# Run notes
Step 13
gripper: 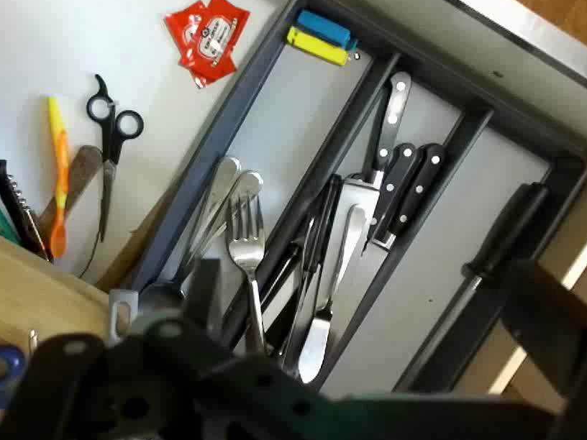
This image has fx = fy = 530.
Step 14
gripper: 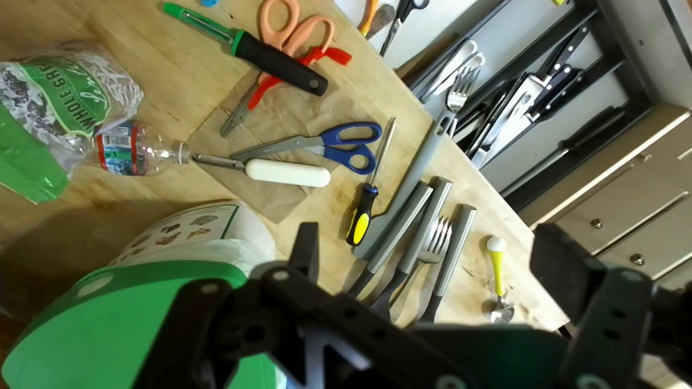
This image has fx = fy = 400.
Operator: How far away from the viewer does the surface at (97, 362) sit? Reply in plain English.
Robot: Roughly 39.3 centimetres.
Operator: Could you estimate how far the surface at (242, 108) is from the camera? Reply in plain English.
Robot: I'd say 49.7 centimetres.
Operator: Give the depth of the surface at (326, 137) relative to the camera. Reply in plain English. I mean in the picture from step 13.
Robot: Roughly 55.7 centimetres from the viewpoint.
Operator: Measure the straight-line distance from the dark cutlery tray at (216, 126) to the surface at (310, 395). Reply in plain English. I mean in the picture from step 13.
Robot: 45.6 centimetres
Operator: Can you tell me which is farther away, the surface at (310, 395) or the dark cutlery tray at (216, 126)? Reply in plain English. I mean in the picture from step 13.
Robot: Probably the dark cutlery tray at (216, 126).
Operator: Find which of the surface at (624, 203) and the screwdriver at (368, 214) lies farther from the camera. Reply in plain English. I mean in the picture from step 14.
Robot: Farther: the surface at (624, 203)
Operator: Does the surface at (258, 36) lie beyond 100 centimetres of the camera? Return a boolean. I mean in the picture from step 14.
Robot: false
